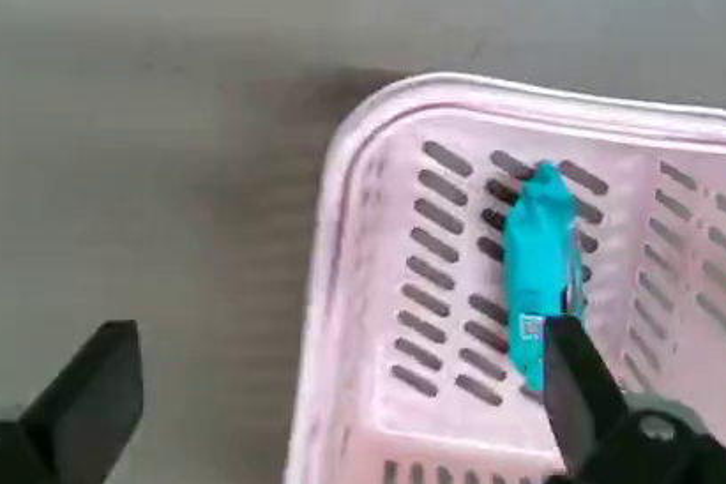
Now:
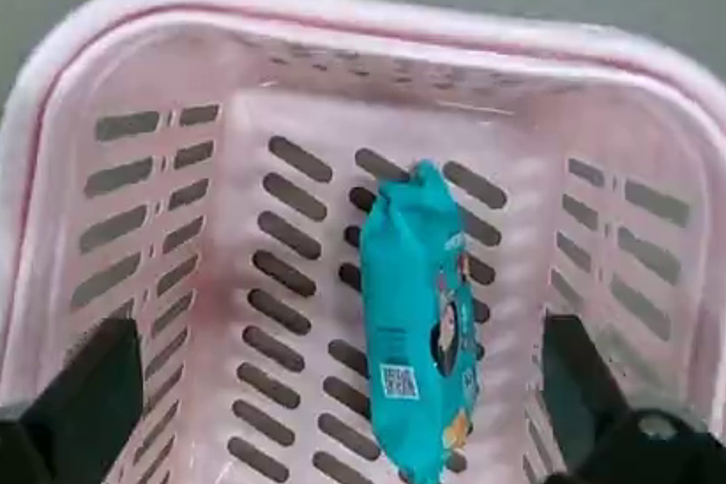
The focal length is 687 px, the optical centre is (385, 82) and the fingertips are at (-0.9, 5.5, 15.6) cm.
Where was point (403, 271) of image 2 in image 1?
[538, 249]
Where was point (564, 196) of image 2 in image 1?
[657, 191]
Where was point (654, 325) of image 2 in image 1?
out of view
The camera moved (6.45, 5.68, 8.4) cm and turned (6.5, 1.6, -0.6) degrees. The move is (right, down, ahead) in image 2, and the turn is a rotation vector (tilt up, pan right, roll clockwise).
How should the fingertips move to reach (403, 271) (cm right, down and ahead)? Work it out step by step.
Same point in image 1: (538, 249)
Lens distortion: small
Without the rotation = (538, 249) rotated by (-6.5, -1.6, 0.6) degrees = (521, 335)
Shift in x = 521 - 403 = 118 px
Pixels from centre = 521 - 385 = 136 px
Depth = (focal length * move right - pixels from centre * move ahead) / shift = (687 * 6.45 - 136 * 8.4) / 118 = (4431.15 - 1142.4) / 118 = 3288.75 / 118 = 27.9 cm
Right of the camera = (x - centre x) * depth / focal length = (403 - 385) * 27.9 / 687 = 0.7 cm
Down from the camera = (y - centre y) * depth / focal length = (271 - 82) * 27.9 / 687 = 7.7 cm
From the fingertips = (right, down, depth) - fingertips = (0.7, 7.7, 27.9) - (-0.9, 5.5, 15.6) = (1.6, 2.2, 12.3) cm
Would closing now pinch that exact spot? no
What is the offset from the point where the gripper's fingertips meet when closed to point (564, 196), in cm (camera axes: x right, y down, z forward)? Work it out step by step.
Same point in image 1: (657, 191)
Lens distortion: small
Without the rotation = (657, 191) rotated by (-6.5, -1.6, 0.6) degrees = (640, 274)
Shift in y = 274 - 196 = 78 px
Pixels from centre = 274 - 82 = 192 px
Depth = (focal length * move down - pixels from centre * move ahead) / shift = (687 * 5.68 - 192 * 8.4) / 78 = (3902.16 - 1612.8) / 78 = 2289.36 / 78 = 29.4 cm
Right of the camera = (x - centre x) * depth / focal length = (564 - 385) * 29.4 / 687 = 7.7 cm
Down from the camera = (y - centre y) * depth / focal length = (196 - 82) * 29.4 / 687 = 4.9 cm
From the fingertips = (right, down, depth) - fingertips = (7.7, 4.9, 29.4) - (-0.9, 5.5, 15.6) = (8.6, -0.6, 13.8) cm
Would closing now pinch that exact spot? no
